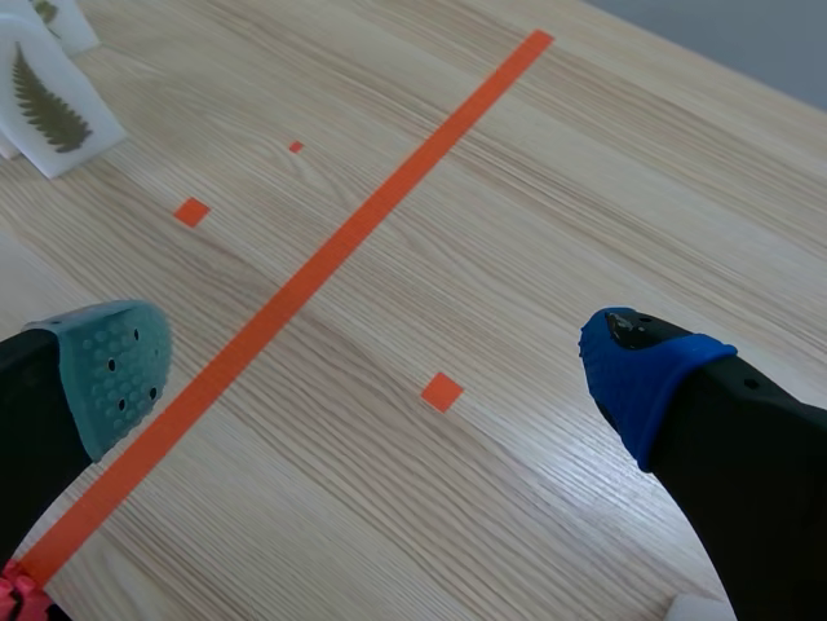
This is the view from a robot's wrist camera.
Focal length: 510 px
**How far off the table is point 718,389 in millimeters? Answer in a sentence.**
Measured up from the table, point 718,389 is at 226mm.

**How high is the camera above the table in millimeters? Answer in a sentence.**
The camera is 300mm above the table.

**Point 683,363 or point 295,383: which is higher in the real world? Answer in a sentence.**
The one that's higher is point 683,363.

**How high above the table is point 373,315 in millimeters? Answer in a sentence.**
Relative to the table, the height of point 373,315 is 0mm.

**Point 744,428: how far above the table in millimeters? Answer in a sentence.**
Measured up from the table, point 744,428 is at 229mm.

